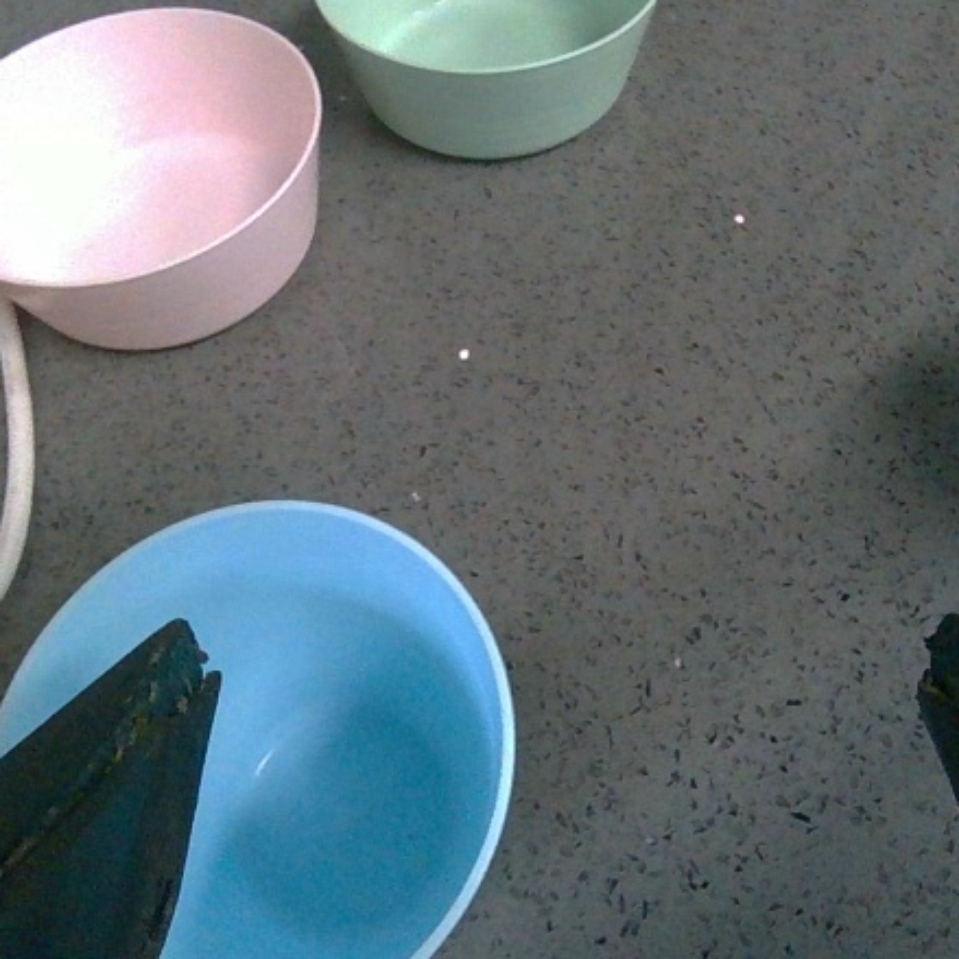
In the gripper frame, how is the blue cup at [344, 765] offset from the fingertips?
left by 3.8 centimetres / down by 9.5 centimetres / forward by 6.1 centimetres

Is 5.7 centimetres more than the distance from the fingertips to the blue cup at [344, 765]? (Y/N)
N

